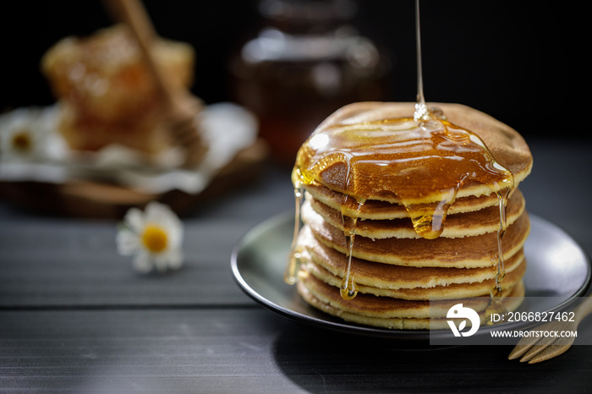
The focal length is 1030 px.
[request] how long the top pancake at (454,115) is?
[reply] 0.098m.
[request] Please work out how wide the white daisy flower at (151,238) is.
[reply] 0.037m.
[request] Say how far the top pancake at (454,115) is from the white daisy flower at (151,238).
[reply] 0.187m.
